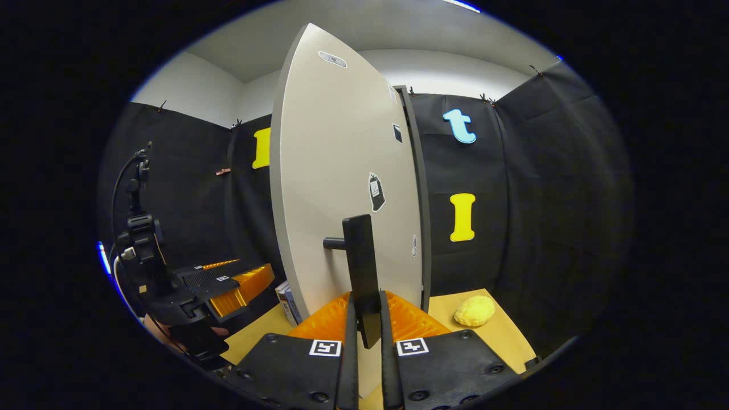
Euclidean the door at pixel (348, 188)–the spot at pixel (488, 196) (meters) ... 1.130
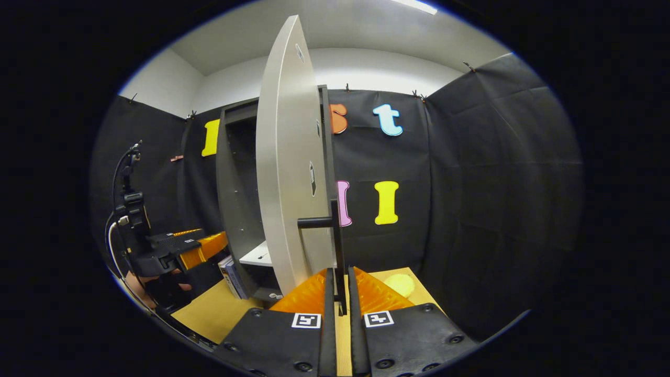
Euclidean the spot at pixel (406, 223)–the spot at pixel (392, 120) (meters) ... 0.868
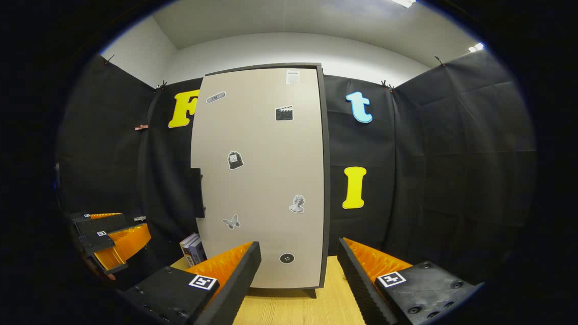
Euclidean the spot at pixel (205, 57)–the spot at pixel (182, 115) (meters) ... 0.667
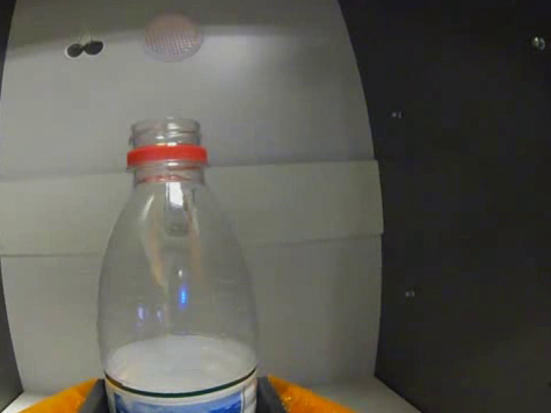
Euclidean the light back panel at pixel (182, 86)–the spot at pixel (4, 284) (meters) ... 0.264
